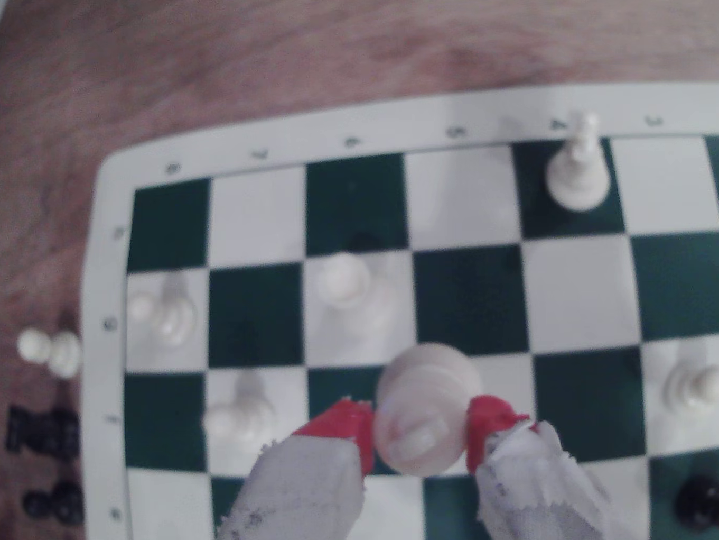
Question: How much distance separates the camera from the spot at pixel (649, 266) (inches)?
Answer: Roughly 8.0 in

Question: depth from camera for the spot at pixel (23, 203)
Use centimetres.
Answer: Roughly 27.1 cm

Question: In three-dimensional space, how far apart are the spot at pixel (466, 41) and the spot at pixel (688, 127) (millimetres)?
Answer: Roughly 94 mm

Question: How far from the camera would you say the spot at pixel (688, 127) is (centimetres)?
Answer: Roughly 21.4 cm

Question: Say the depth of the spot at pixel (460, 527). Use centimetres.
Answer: Roughly 19.4 cm

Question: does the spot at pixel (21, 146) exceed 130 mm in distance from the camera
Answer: Yes

